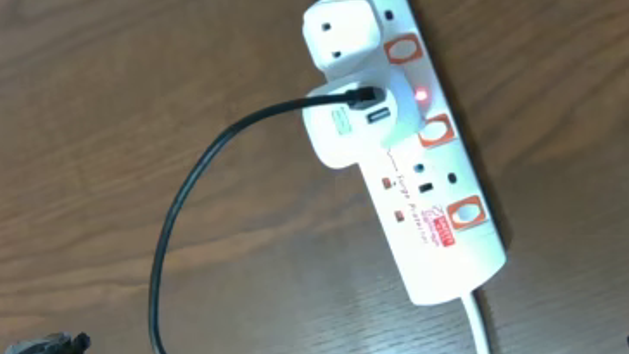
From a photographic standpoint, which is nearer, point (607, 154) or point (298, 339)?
point (607, 154)

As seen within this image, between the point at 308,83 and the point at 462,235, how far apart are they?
0.148m

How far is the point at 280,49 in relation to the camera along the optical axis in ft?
1.308

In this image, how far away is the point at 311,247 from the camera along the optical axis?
405 mm

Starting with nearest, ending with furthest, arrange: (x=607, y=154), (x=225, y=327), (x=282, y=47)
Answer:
(x=607, y=154) < (x=282, y=47) < (x=225, y=327)

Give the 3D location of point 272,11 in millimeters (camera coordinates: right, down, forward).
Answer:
(-30, -119, 398)

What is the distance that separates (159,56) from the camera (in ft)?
1.409

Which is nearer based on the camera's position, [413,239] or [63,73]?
[413,239]

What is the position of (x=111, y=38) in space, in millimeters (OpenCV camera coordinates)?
(-158, -108, 442)

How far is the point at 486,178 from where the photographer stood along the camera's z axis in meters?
0.363

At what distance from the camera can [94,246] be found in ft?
1.521

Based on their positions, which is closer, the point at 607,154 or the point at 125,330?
the point at 607,154

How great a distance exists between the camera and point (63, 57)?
18.00 inches

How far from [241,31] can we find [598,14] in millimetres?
241

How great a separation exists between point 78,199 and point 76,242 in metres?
0.036

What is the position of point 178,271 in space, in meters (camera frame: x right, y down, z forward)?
(-0.104, 0.073, 0.441)

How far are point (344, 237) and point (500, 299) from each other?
11.2 cm

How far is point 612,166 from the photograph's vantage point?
13.33 inches

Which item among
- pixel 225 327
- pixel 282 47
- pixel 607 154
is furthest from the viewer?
pixel 225 327

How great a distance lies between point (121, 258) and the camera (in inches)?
17.96

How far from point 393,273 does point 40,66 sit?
32.8cm

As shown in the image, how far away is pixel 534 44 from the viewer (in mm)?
347

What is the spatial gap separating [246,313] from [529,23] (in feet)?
0.936
